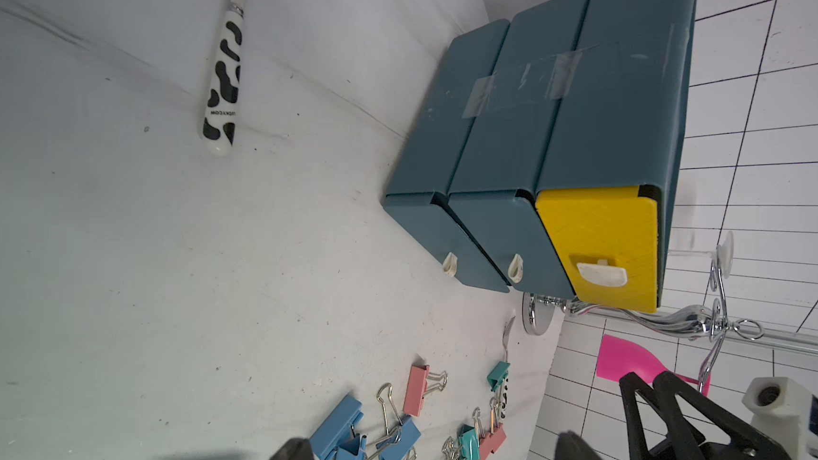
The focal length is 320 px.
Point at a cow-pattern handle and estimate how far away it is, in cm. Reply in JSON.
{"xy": [220, 115], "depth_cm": 19.0}
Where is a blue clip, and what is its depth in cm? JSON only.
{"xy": [350, 452], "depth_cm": 30.4}
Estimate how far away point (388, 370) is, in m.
0.349
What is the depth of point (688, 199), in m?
0.549
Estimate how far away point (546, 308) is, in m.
0.696
